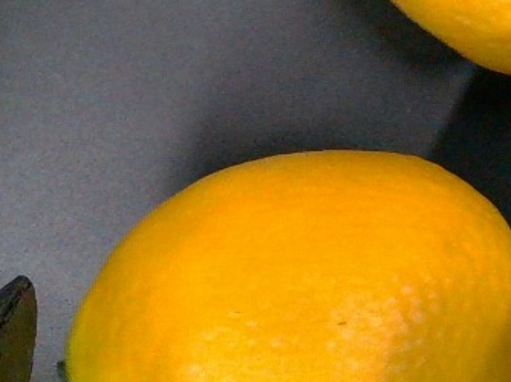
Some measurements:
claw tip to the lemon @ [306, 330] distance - 0.5 in
